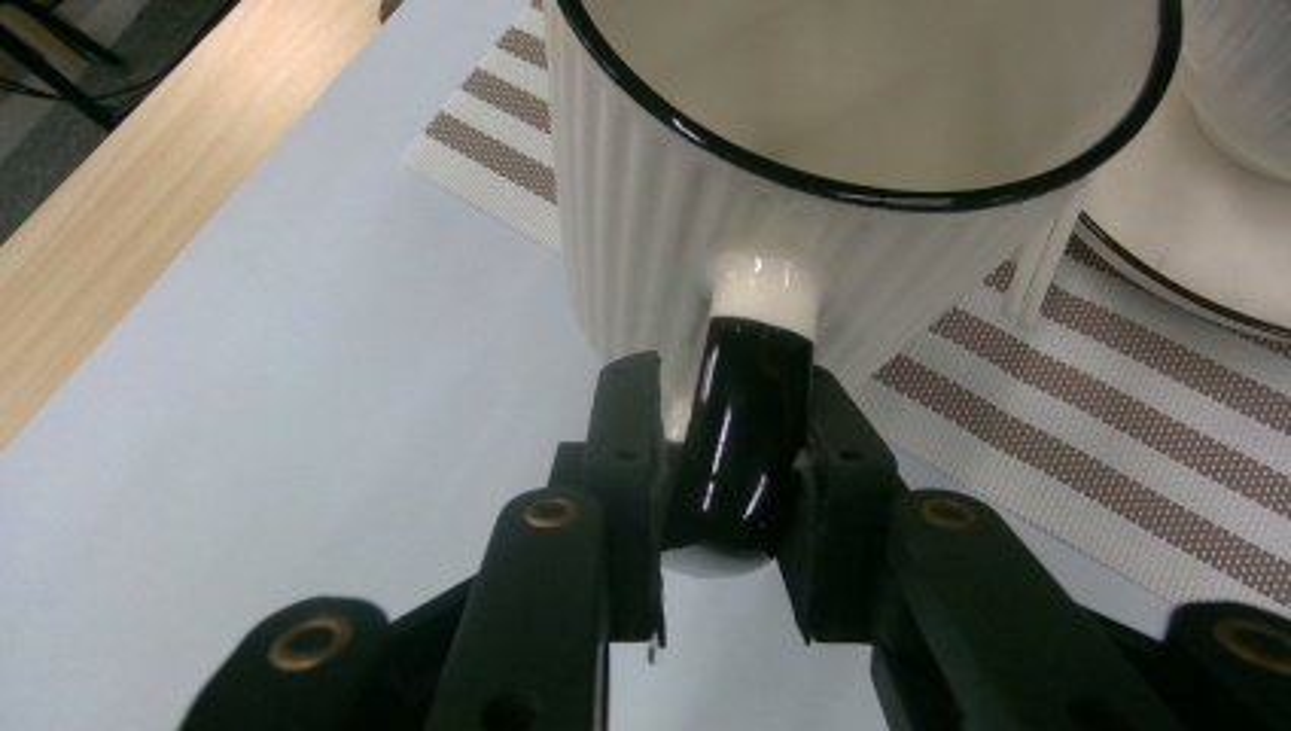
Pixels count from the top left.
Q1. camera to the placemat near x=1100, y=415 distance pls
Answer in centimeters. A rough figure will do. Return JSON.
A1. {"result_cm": 19}

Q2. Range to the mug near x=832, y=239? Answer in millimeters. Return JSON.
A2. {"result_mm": 67}

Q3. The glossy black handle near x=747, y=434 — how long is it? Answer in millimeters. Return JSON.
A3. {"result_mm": 25}

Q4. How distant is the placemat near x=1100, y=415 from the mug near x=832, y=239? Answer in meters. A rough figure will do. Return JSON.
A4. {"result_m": 0.17}

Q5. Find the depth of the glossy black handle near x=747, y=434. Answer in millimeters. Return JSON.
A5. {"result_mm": 72}

